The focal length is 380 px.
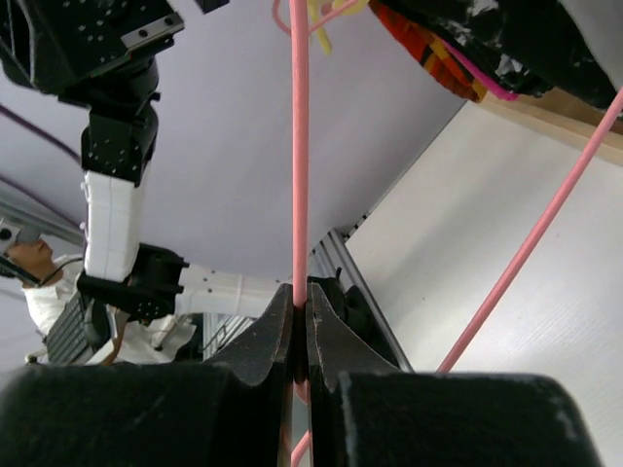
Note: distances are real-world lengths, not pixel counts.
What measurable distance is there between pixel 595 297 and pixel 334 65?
0.569 metres

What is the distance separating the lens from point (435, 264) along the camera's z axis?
0.628 meters

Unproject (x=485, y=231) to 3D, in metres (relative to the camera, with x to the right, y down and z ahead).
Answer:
(0.265, -0.009, 0.579)

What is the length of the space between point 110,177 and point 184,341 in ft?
4.021

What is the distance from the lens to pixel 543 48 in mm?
325

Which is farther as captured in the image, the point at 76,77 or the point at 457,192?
the point at 457,192

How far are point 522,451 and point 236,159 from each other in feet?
2.596

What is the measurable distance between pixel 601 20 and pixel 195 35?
1.938 feet

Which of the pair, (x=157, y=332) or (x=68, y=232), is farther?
(x=157, y=332)

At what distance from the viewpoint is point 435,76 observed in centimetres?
51.4

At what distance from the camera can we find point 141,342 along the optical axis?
1420 mm

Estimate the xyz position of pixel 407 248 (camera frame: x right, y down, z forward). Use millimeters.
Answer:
(175, 21, 696)

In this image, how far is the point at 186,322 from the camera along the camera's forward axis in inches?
57.50

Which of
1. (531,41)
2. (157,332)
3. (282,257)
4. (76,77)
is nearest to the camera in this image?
(76,77)

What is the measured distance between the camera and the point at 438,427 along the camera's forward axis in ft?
0.098

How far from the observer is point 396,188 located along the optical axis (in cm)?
80.3

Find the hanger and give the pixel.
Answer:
(299, 146)

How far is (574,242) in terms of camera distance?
467 millimetres
